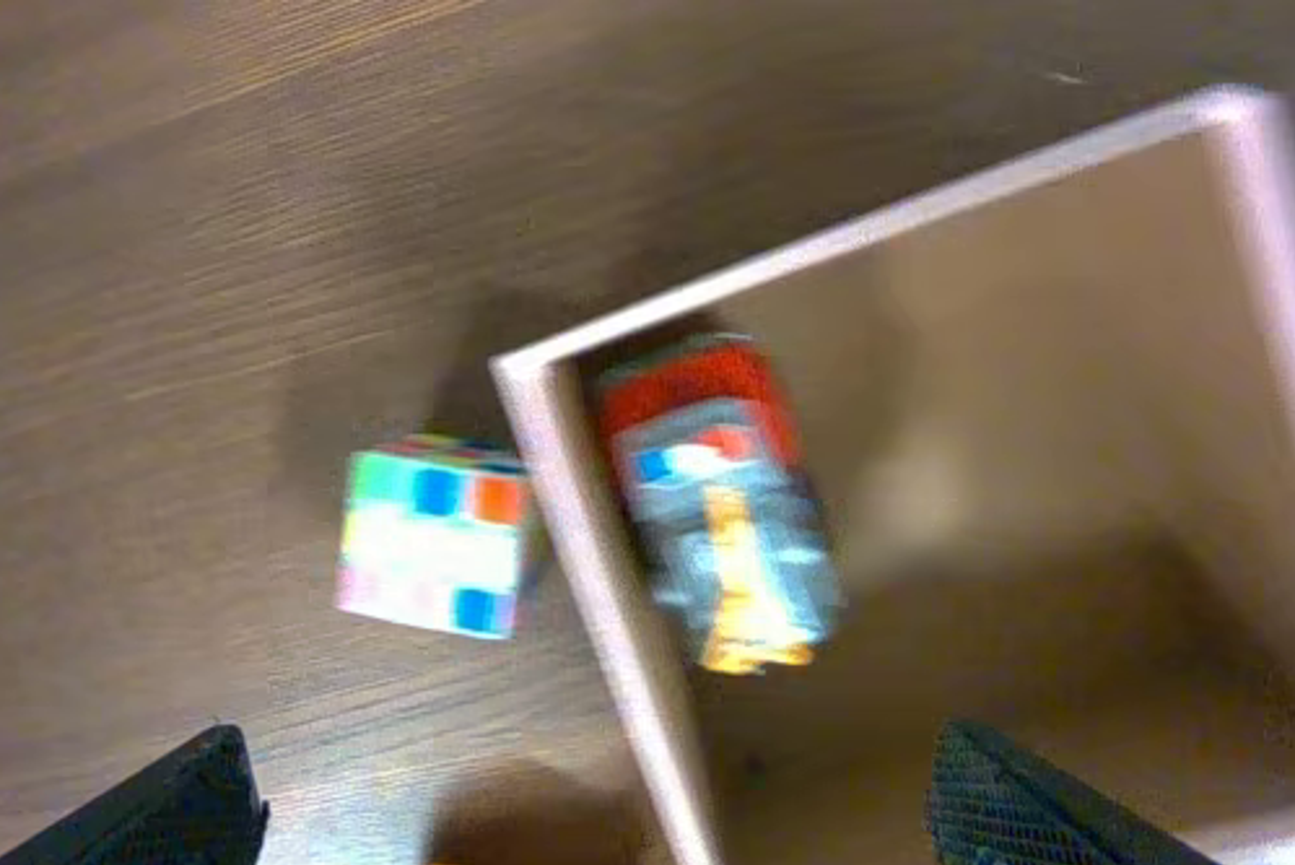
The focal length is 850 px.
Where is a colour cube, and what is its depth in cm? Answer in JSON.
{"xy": [439, 518], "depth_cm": 27.9}
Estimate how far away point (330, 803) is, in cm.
36.7
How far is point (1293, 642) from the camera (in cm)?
25.9
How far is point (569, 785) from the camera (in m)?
0.350
